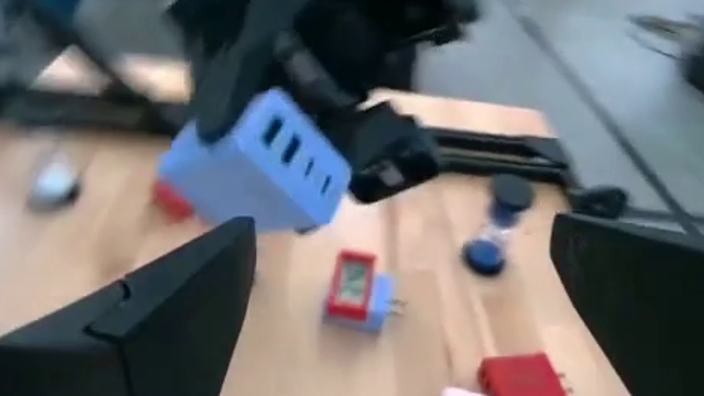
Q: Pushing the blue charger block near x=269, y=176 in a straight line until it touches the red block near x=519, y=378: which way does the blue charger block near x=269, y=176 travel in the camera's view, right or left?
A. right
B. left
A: A
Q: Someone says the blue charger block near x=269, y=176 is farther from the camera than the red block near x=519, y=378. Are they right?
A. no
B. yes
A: A
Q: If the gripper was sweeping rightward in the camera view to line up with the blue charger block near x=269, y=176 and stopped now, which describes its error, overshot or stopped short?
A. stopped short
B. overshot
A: B
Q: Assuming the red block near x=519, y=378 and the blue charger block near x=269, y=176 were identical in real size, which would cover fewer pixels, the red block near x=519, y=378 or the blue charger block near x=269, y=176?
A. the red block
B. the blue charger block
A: A
